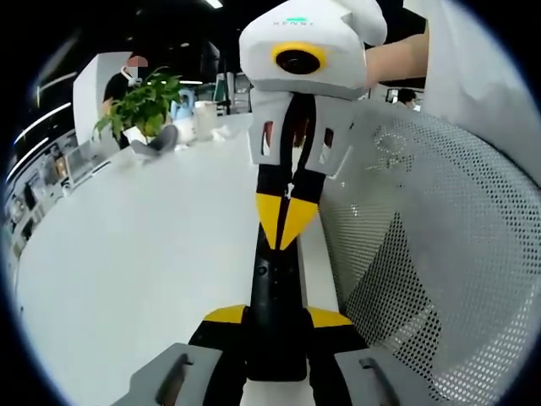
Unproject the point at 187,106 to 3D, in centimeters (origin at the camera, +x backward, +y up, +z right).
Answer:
(-48.3, 40.7, -33.5)

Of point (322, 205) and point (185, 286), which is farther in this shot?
point (322, 205)

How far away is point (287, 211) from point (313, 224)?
84mm

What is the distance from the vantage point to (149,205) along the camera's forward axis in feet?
0.792

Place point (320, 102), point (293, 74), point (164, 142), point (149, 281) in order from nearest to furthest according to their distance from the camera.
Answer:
1. point (293, 74)
2. point (320, 102)
3. point (149, 281)
4. point (164, 142)

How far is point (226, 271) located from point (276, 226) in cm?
6.7

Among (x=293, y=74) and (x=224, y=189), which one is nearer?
(x=293, y=74)

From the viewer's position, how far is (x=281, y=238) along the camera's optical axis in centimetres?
14.3

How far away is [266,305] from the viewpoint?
11.2cm

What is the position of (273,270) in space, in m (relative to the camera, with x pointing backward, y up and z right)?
(-0.134, -0.039, -0.005)

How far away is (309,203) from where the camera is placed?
12.4 centimetres

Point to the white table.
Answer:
[127, 271]

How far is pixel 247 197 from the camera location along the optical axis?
252 mm

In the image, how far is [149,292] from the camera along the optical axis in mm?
128

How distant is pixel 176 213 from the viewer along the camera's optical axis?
0.224 meters

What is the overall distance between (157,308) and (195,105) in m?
0.579

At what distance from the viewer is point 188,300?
0.128 metres

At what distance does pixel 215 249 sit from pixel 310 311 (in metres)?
0.121
